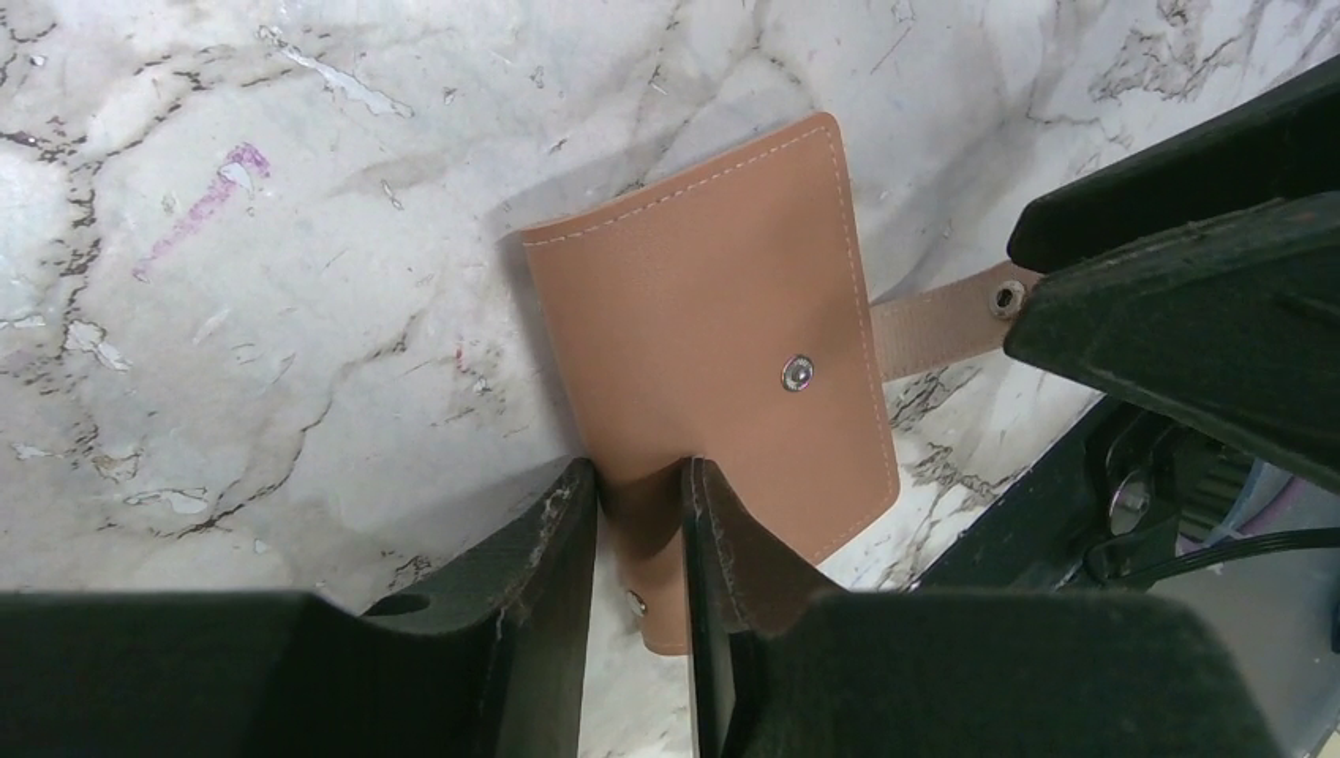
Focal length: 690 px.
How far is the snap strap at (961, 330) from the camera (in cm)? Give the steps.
True span ≈ 1.8 cm
Edges: (946, 285), (970, 357)
Span in the image = √((970 − 946)² + (357 − 285)²) = 76 px
Depth = focal length × true span / span in the image = 690 × 1.8 / 76 = 16.3 cm
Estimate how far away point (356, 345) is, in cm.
12.2
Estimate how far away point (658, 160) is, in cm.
14.3
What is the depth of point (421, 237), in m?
0.123
